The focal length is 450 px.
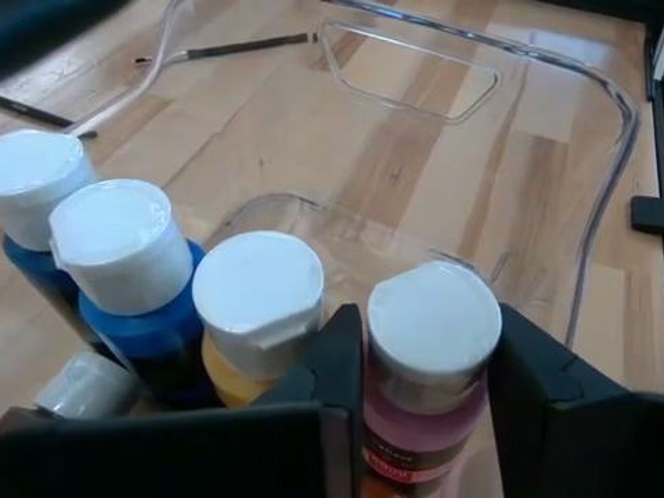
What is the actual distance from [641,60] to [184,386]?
1.468ft

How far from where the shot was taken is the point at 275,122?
1.003 ft

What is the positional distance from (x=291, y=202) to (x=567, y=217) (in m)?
0.16

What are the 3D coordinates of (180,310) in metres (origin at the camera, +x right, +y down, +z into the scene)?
(-0.041, 0.017, 0.125)

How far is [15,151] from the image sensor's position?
5.02 inches

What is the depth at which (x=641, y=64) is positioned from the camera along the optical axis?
368 millimetres

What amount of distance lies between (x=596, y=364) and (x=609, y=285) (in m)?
0.05

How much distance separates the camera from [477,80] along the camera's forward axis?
0.34 metres

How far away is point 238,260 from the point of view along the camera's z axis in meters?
0.11

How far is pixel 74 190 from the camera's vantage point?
0.414 ft

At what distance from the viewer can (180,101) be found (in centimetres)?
31.9

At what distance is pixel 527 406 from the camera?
70mm

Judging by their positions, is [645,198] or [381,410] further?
[645,198]

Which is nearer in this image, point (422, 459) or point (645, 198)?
point (422, 459)

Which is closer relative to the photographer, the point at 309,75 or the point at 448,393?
the point at 448,393

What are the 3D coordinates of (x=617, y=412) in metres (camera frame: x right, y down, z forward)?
(0.030, 0.017, 0.044)

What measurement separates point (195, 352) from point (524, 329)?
0.10 m

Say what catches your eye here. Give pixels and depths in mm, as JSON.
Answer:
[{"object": "yellow-orange bottle", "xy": [252, 332], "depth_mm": 97}, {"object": "pink paint bottle", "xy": [428, 363], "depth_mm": 81}]
